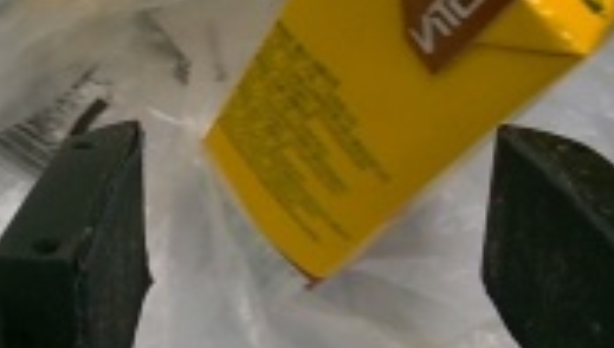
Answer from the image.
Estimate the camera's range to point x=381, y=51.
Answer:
4.7 in
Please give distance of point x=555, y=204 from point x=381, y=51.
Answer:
1.6 in
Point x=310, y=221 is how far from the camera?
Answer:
6.0 in
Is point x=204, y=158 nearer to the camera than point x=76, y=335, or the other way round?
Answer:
point x=76, y=335
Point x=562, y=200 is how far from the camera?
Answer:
3.4 in
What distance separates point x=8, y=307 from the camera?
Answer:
2.8 in
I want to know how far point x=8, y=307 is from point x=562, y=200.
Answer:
2.3 in
